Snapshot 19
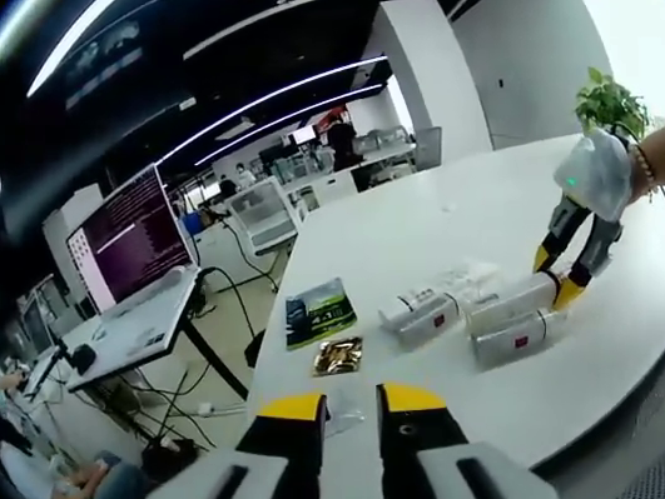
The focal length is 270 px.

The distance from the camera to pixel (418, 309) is 0.31 metres.
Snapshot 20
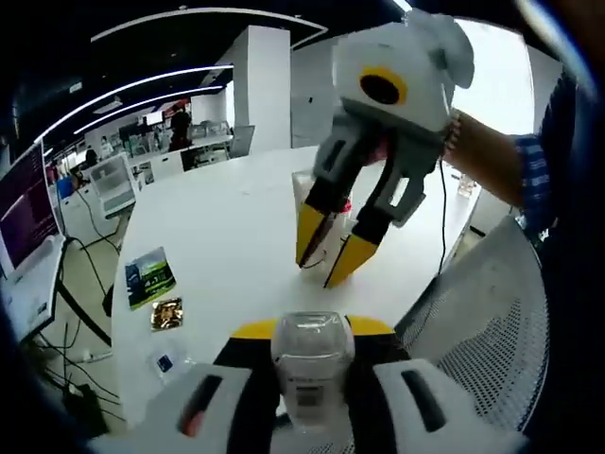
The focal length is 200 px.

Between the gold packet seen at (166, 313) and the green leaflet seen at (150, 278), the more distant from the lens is the green leaflet.
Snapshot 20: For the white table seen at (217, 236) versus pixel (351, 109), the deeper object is the white table seen at (217, 236).
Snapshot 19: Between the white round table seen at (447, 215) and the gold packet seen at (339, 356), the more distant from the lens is the white round table.
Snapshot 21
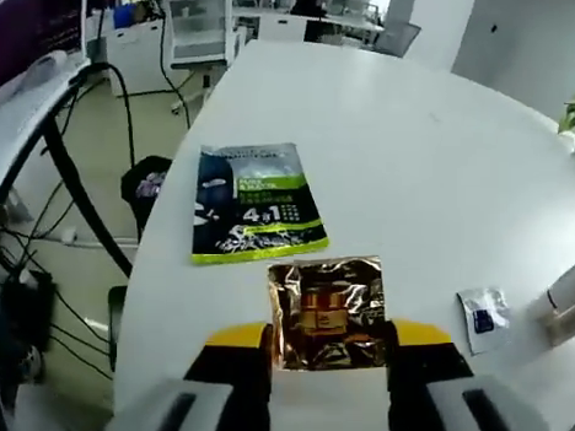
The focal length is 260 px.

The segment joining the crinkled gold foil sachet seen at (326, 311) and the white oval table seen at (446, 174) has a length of 0.30 metres.
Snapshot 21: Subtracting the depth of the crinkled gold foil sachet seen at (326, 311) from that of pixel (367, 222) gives 0.13 metres.
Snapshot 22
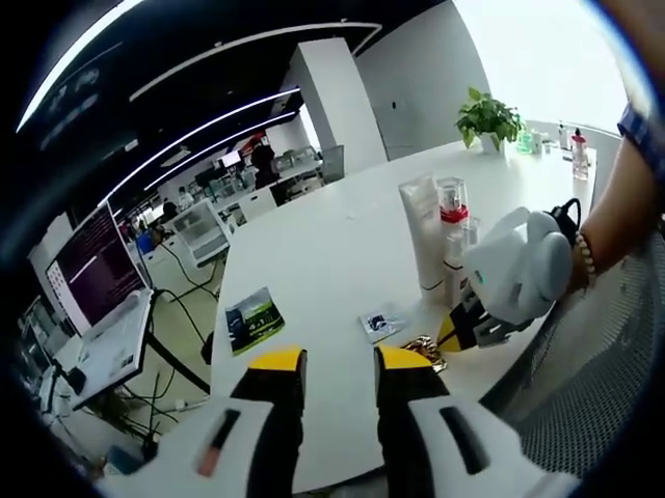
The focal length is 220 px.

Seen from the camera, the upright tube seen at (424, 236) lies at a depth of 0.25 metres.
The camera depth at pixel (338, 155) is 2.14 metres.
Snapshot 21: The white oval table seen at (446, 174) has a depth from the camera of 0.31 metres.
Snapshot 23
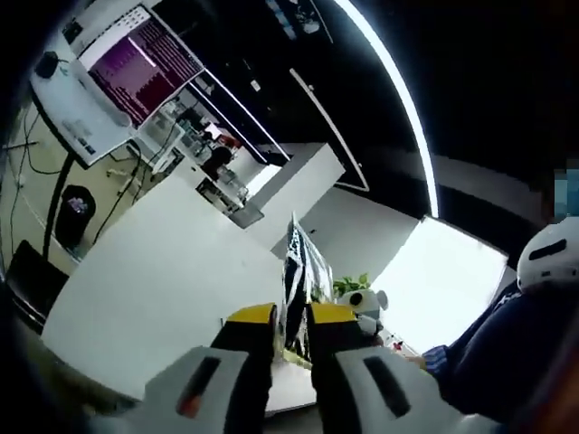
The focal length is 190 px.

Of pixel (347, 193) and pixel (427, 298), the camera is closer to pixel (427, 298).
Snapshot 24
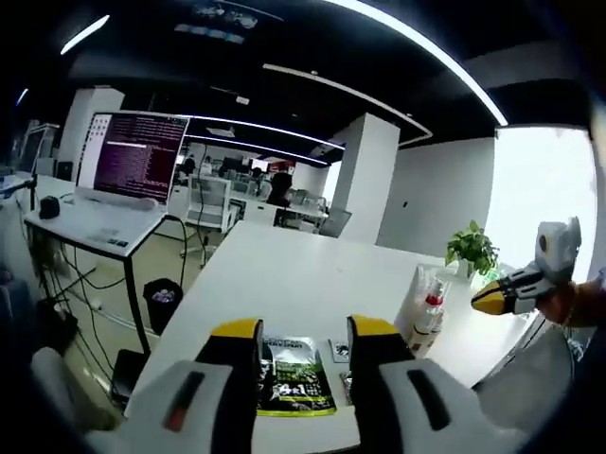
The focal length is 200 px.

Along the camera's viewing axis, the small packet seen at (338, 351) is 0.30 metres out.
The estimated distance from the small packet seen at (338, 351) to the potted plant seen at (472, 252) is 1.09 metres.
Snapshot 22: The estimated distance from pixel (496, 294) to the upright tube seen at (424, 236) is 0.15 metres.
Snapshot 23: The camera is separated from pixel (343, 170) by 3.62 metres.
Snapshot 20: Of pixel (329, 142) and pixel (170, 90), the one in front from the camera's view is pixel (329, 142).
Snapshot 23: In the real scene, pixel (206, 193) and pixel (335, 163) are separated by 2.46 metres, point to point.
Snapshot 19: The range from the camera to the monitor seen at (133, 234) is 0.45 metres.
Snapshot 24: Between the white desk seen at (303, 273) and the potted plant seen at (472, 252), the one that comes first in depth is the white desk.
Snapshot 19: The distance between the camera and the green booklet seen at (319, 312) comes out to 0.44 metres.
